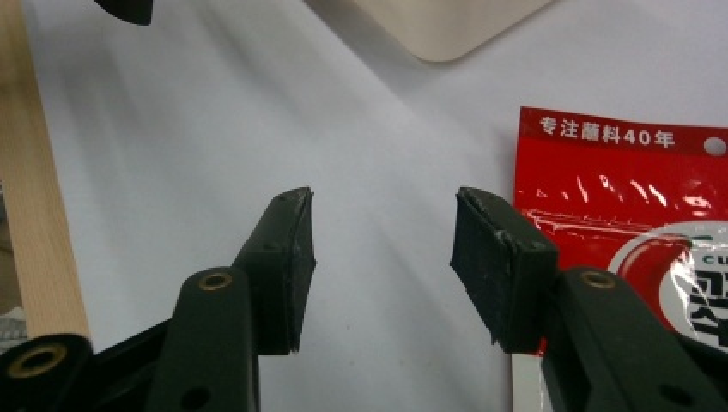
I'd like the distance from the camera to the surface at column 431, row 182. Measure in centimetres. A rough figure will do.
17cm
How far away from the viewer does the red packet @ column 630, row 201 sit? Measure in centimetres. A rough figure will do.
15cm
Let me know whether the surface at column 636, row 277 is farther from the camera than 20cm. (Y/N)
N
